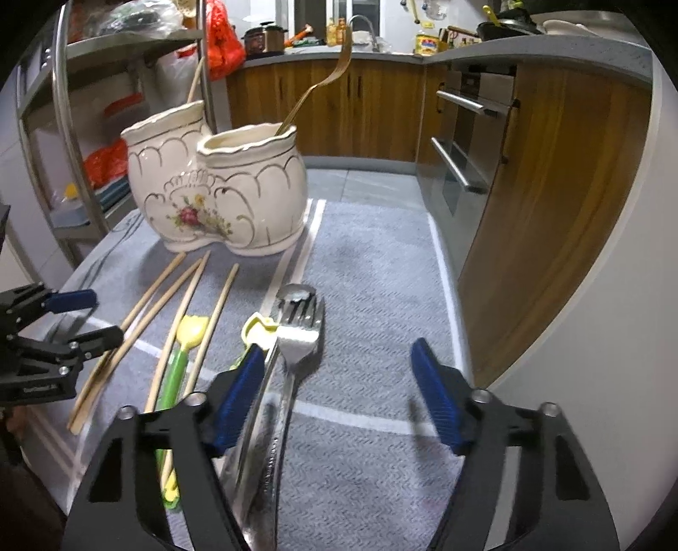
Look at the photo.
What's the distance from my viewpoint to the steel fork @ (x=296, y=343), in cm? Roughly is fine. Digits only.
14
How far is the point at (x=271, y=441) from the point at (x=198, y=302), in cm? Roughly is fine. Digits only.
12
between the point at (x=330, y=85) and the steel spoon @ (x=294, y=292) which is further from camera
point at (x=330, y=85)
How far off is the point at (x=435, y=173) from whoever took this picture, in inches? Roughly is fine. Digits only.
41
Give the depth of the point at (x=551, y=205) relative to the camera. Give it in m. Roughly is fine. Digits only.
0.29
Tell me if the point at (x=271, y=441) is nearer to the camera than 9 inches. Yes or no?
yes
